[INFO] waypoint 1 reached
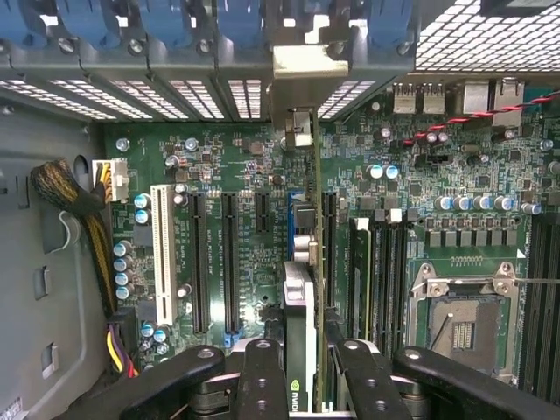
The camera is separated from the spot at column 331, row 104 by 0.162 m.
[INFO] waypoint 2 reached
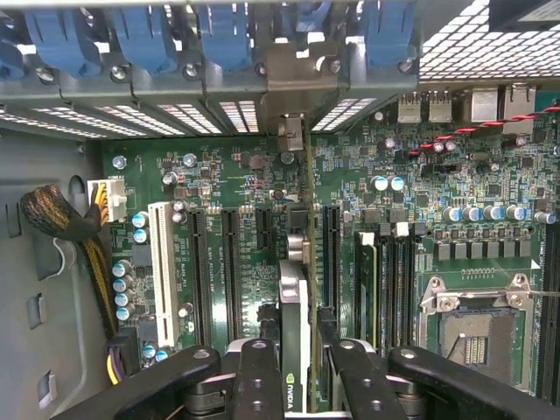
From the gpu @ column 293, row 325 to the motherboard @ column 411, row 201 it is 0.118 m.
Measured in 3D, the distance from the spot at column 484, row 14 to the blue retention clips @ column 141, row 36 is 0.096 m.
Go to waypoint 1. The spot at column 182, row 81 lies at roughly 0.120 m from the camera.
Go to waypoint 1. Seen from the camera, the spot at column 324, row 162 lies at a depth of 0.218 m.
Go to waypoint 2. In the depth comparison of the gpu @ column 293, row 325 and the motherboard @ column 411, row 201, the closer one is the gpu.
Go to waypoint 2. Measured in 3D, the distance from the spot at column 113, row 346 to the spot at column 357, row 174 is 0.175 m.
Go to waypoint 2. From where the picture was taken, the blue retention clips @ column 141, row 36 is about 0.082 m away.
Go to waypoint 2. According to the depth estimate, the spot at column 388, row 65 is 0.095 m from the camera.
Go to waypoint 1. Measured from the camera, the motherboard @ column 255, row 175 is 0.217 m away.
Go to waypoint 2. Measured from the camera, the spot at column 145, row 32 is 0.082 m away.
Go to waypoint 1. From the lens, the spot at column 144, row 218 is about 0.208 m away.
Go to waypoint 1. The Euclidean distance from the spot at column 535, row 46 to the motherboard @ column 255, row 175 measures 0.151 m.
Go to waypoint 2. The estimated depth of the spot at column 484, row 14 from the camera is 0.100 m.
